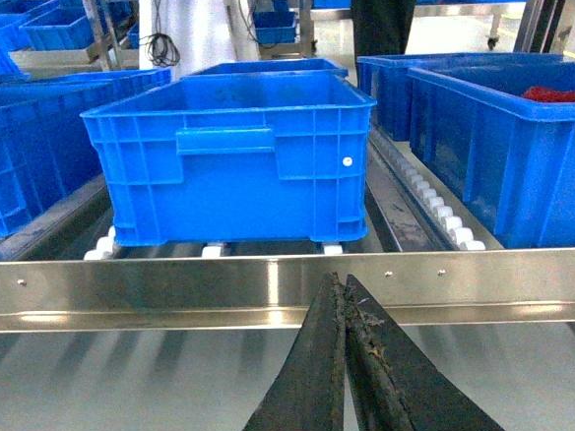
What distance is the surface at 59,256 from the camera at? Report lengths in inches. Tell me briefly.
20.6 in.
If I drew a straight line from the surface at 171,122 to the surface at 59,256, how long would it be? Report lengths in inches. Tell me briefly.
roughly 10.4 in
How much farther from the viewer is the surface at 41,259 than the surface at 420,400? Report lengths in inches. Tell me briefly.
Looks like 16.8 in.
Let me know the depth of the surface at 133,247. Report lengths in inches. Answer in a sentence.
It's about 19.2 in away.
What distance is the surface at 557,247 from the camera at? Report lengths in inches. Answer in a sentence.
The depth is 17.7 in.
